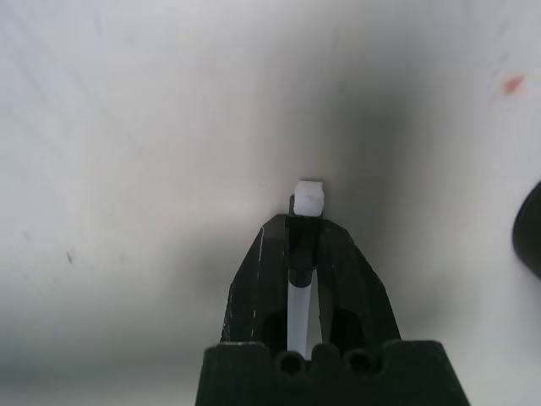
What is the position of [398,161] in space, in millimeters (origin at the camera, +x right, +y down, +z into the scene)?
(43, -14, 108)

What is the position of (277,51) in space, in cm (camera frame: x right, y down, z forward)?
(0.3, -4.3, 9.3)

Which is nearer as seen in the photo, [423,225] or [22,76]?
[22,76]

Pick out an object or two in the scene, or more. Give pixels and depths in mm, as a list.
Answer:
- white pen (308,195): 113 mm

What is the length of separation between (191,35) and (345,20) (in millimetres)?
43

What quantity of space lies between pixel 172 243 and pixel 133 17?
7.1cm

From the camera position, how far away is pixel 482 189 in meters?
0.11

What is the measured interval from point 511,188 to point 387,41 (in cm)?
6.8

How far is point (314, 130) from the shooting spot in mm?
103

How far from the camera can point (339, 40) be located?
0.304ft

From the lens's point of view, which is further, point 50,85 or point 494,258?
point 494,258

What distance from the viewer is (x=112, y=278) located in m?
0.12

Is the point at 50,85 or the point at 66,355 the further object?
the point at 66,355

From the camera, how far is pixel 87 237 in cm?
11.6

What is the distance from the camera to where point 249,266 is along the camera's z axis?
0.10 m

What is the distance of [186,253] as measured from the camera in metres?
0.12

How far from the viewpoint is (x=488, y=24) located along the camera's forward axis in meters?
0.09

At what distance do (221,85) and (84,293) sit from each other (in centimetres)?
9.5
